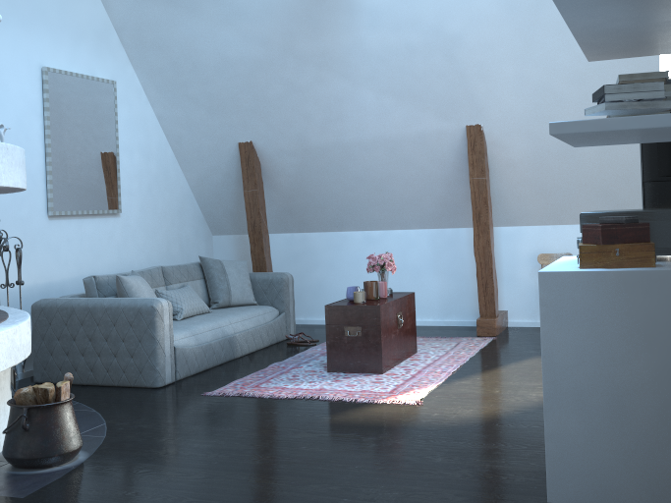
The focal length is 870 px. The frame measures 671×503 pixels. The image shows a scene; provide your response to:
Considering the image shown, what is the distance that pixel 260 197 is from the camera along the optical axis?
8.47m

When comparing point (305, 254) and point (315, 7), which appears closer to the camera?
point (315, 7)

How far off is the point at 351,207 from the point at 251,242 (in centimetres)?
104

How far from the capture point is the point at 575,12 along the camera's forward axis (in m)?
2.94

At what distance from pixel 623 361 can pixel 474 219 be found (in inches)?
179

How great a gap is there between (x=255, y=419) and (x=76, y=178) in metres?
3.15

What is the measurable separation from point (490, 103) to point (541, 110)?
426mm

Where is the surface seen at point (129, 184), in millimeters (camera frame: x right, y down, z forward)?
(-1894, -618, 7949)

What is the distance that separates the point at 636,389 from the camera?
10.6 feet

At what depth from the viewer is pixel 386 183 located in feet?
27.1

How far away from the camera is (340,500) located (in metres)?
3.61

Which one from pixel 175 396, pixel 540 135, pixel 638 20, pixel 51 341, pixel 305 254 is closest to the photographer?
pixel 638 20

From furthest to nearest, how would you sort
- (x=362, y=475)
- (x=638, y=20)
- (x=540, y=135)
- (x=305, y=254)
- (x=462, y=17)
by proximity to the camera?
(x=305, y=254) > (x=540, y=135) > (x=462, y=17) > (x=362, y=475) > (x=638, y=20)

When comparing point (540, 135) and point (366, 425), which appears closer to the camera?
point (366, 425)

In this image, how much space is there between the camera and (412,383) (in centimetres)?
585

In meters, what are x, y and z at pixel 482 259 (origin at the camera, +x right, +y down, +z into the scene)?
(1.31, 0.07, 7.79)

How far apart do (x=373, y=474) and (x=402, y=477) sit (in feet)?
0.46

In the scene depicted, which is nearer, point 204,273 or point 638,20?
point 638,20

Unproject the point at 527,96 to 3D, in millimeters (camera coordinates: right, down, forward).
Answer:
(1594, -1289, 7223)

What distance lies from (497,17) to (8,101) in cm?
381

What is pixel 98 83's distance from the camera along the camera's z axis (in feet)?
24.5

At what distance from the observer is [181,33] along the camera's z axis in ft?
25.0

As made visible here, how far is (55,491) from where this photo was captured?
12.7 feet
